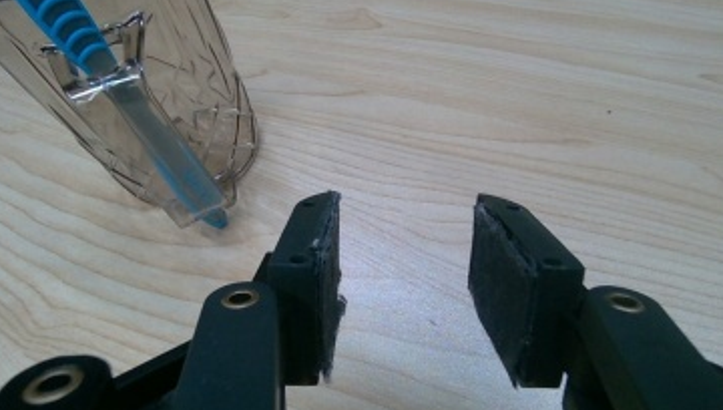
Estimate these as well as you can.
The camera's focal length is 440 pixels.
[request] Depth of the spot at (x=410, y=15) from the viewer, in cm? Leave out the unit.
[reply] 27.7
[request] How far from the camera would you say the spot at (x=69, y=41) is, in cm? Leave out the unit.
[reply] 12.2
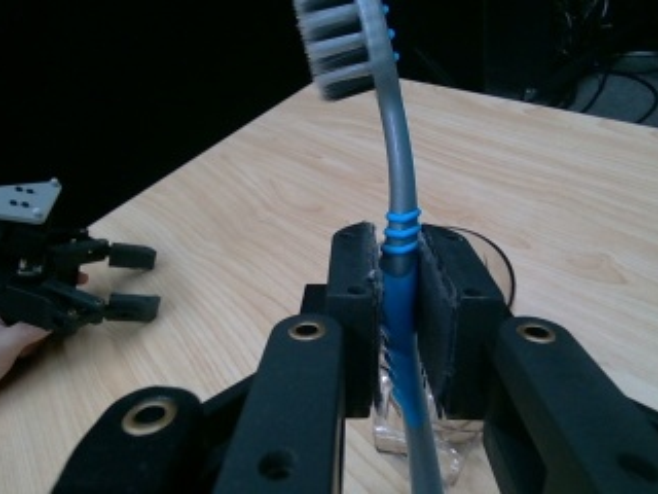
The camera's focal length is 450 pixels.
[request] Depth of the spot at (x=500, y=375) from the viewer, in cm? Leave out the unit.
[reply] 7.1
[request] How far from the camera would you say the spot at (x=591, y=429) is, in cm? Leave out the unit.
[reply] 5.1
